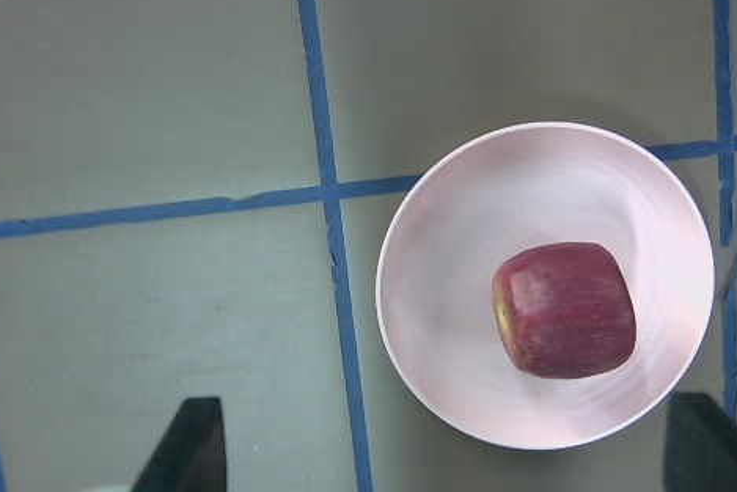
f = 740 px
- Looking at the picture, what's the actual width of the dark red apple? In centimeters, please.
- Approximately 7.0cm.
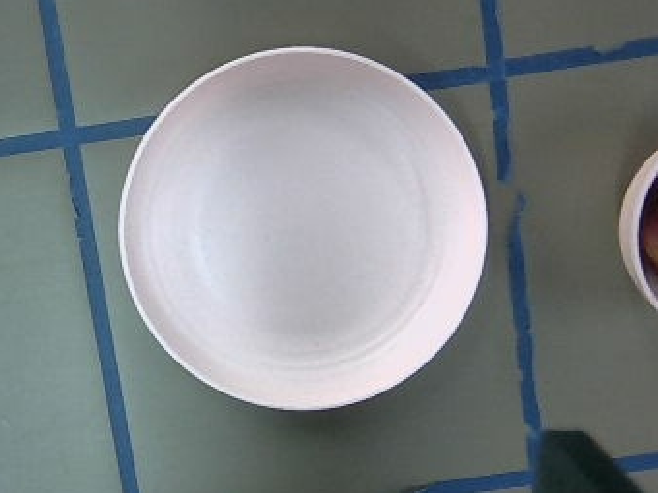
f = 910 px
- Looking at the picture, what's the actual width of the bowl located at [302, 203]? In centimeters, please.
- Approximately 19.6cm.
